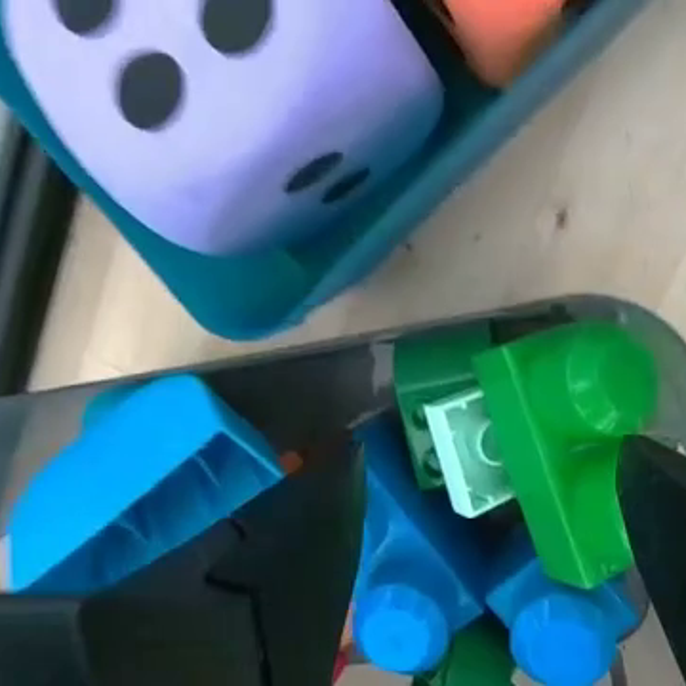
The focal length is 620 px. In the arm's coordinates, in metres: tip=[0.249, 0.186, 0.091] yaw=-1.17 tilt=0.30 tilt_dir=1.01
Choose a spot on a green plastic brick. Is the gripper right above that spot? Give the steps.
Green plastic brick: at (568, 448)
Going straight down, the gripper lands at: (500, 414)
Error right in the picture ≈ 0.015 m
Error up in the picture ≈ -0.008 m
Picture right, in the arm's axes = (cos(yaw), sin(yaw)) = (cos(-1.17), sin(-1.17)) = (0.390, -0.921)
Picture up, in the arm's axes = (-sin(yaw), cos(yaw)) = (0.921, 0.390)
Move = error right × picture right + error up × picture up = 0.015 × (0.390, -0.921) + (-0.008) × (0.921, 0.390) = (-0.002, -0.017) m
New position = tip + move = (0.249, 0.186) + (-0.002, -0.017) = (0.247, 0.169) m
Length of the move = √((-0.002)² + (-0.017)²) = 0.017 m
Lined up (within 0.02 m)? 0.017 < 0.02, so yes
